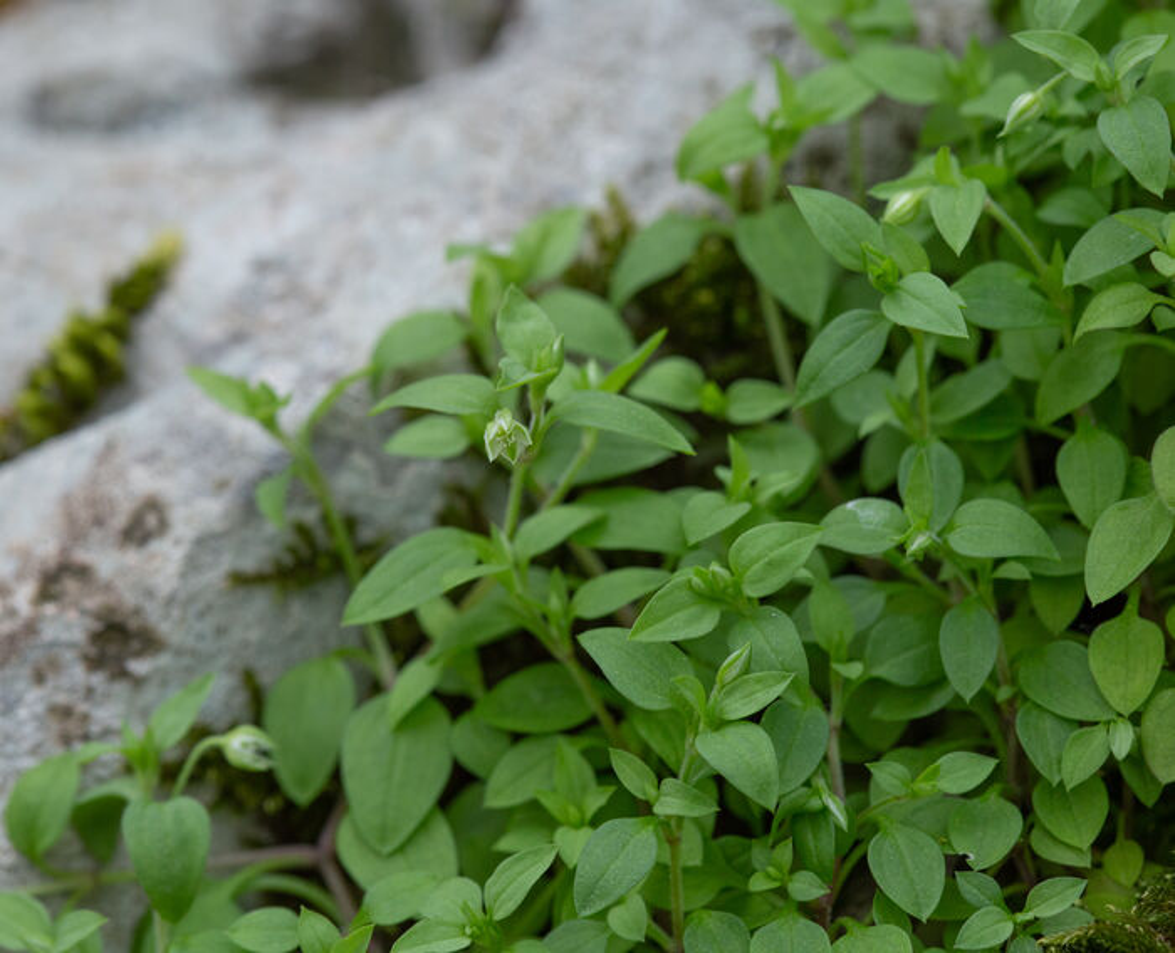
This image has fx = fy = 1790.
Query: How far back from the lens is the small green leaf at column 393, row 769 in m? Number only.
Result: 0.270
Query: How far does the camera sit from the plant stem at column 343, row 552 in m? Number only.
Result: 0.291
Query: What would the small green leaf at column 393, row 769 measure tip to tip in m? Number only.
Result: 0.024
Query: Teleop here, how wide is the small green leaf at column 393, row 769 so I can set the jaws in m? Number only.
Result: 0.016
